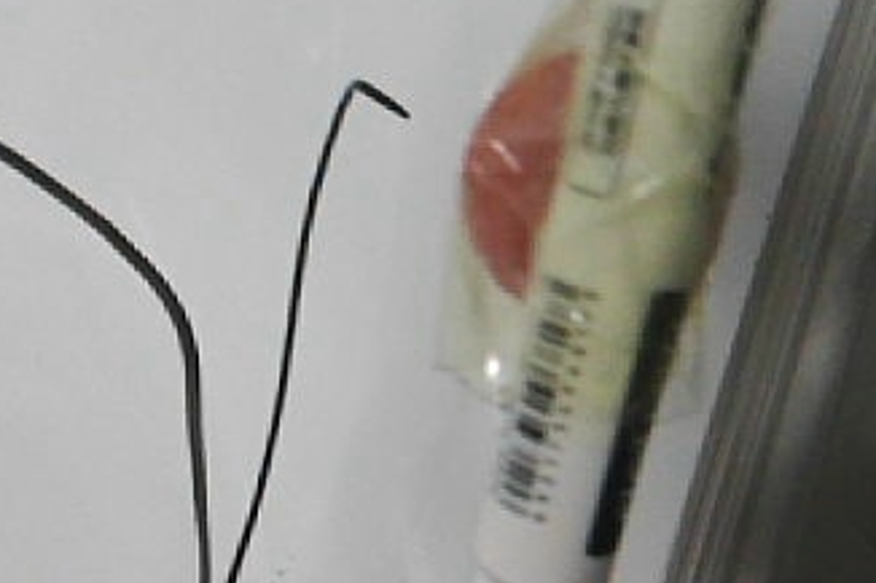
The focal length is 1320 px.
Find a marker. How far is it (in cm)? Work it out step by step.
Position in the image: (630, 232)
Edges: (538, 255), (692, 290)
Span in the image = sqrt((692 - 538)**2 + (290 - 255)**2) = 158 px
Physical span ~ 1.4 cm
Distance = focal length * physical span / span in the image = 1320 * 1.4 / 158 = 11.7 cm
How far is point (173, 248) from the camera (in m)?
0.220
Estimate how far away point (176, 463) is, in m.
0.211
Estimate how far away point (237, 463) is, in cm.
21.2
